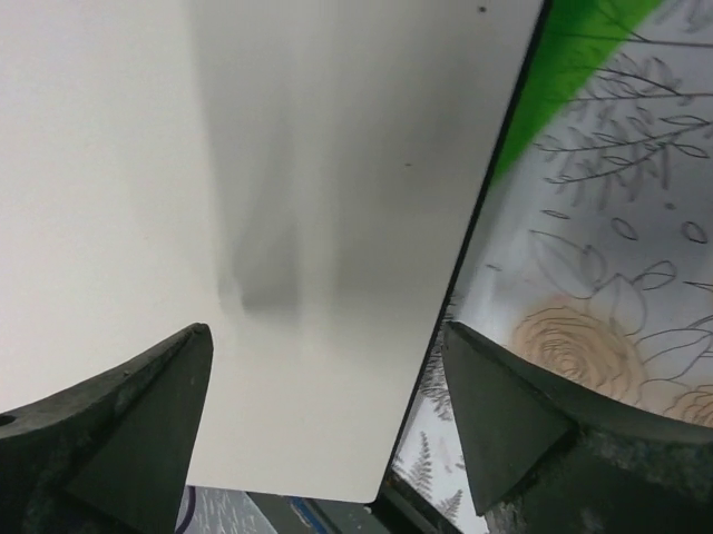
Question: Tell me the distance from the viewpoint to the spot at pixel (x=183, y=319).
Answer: Along the camera's viewing axis, the spot at pixel (x=183, y=319) is 6.5 inches out.

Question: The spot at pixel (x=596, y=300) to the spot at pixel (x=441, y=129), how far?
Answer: The estimated distance from the spot at pixel (x=441, y=129) to the spot at pixel (x=596, y=300) is 2.7 inches.

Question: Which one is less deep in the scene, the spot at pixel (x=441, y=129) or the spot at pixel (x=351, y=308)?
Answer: Comparing how far the spot at pixel (x=441, y=129) and the spot at pixel (x=351, y=308) are from the camera, the nearer is the spot at pixel (x=441, y=129).

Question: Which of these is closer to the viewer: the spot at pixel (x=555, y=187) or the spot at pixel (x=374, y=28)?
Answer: Measured from the camera, the closer of the spot at pixel (x=555, y=187) and the spot at pixel (x=374, y=28) is the spot at pixel (x=374, y=28).

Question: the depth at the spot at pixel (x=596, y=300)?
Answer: Along the camera's viewing axis, the spot at pixel (x=596, y=300) is 5.7 inches out.

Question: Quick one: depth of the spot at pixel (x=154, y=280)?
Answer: The photo places the spot at pixel (x=154, y=280) at a depth of 6.1 inches.

